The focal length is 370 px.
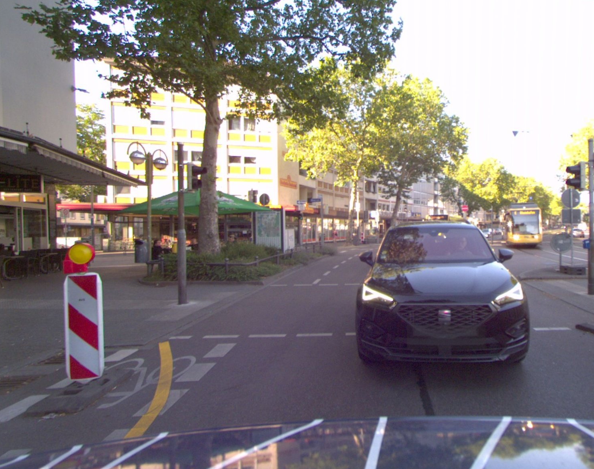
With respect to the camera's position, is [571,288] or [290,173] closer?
[571,288]

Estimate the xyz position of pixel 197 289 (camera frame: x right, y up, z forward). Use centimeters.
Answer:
(-253, -151, 1099)

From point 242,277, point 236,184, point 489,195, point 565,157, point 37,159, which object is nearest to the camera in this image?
point 242,277

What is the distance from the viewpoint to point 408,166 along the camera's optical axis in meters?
43.9

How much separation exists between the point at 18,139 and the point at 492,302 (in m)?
10.8

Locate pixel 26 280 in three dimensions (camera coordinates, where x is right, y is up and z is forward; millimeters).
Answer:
(-8176, -1460, 13937)

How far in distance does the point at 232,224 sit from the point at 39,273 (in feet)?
58.8

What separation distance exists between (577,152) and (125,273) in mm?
58030

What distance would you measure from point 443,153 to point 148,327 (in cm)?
4519

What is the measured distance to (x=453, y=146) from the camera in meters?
39.5

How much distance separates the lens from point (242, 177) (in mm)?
33298

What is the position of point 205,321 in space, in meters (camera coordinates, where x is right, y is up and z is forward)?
(-1.59, -1.62, 7.45)

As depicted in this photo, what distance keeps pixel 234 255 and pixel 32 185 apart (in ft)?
23.1

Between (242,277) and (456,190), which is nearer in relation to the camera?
(242,277)

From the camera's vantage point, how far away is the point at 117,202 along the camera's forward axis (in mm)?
32555

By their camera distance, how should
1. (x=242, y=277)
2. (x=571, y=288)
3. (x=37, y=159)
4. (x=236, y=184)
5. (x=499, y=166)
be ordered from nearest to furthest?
(x=571, y=288)
(x=242, y=277)
(x=37, y=159)
(x=236, y=184)
(x=499, y=166)

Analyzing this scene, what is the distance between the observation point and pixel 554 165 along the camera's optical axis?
52470mm

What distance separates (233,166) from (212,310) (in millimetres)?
26261

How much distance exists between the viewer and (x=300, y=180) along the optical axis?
3799 centimetres

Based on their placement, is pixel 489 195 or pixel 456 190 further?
pixel 456 190

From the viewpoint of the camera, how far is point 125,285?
12.4 meters

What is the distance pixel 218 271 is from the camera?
11.2m

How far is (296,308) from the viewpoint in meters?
8.02
